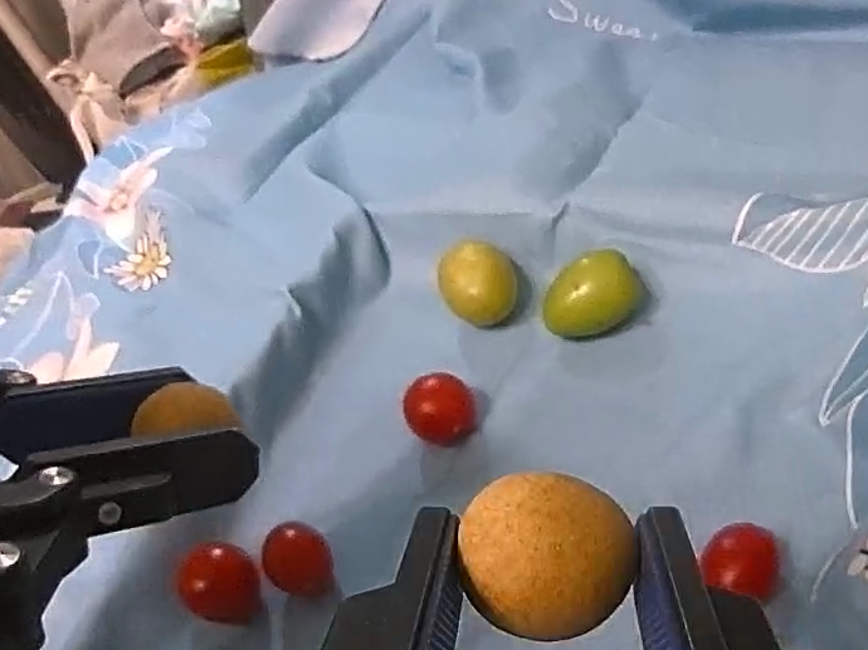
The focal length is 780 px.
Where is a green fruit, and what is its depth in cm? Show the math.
Pixel: (598, 288)
Edge pixels: (543, 319), (636, 273)
Size in pixels = sqrt((636 - 543)**2 + (319 - 273)**2) = 104 px
True size ~ 4.4 cm
Distance = focal length * true size / size in pixels = 780 * 4.4 / 104 = 33.0 cm
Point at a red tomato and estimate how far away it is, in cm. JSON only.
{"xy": [220, 577], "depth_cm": 25.4}
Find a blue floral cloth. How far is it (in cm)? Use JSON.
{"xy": [757, 128], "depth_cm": 42.8}
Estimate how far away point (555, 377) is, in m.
0.326
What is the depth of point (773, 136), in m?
0.420
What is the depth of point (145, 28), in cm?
69.8
